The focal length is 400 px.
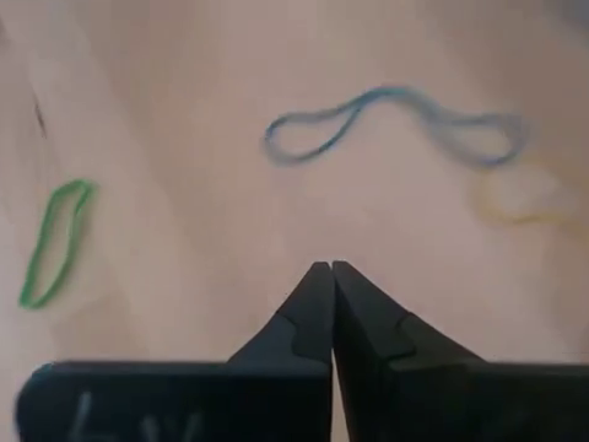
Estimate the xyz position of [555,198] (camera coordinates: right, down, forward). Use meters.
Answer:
(0.136, -0.012, 0.209)

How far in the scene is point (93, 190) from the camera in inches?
9.23

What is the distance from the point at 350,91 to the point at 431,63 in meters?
0.050

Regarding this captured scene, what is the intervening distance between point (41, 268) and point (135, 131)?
9.7cm

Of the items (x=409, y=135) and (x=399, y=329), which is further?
(x=409, y=135)

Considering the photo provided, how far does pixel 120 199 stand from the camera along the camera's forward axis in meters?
0.232

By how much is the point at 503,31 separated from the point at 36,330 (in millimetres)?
318

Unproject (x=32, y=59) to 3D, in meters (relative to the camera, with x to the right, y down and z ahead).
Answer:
(-0.175, -0.108, 0.260)

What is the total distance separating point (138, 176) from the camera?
0.767ft

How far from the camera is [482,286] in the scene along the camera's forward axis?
202 millimetres

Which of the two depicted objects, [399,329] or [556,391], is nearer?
[556,391]

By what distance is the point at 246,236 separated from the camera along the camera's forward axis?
0.220 m

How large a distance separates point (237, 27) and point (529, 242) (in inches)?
8.30

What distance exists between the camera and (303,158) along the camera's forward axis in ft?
0.744

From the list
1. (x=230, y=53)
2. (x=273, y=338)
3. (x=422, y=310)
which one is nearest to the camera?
(x=273, y=338)

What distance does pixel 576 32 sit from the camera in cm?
22.9

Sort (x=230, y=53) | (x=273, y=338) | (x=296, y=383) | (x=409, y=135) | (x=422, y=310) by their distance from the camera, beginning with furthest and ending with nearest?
(x=230, y=53) > (x=409, y=135) > (x=422, y=310) > (x=273, y=338) > (x=296, y=383)

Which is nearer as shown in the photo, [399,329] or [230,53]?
[399,329]

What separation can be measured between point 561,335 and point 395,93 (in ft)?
0.497

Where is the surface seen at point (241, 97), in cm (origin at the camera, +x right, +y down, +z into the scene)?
(-3.2, -7.4, 23.9)

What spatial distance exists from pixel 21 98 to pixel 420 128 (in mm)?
252

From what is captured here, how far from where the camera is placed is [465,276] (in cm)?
20.4

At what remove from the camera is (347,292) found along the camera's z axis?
0.085m
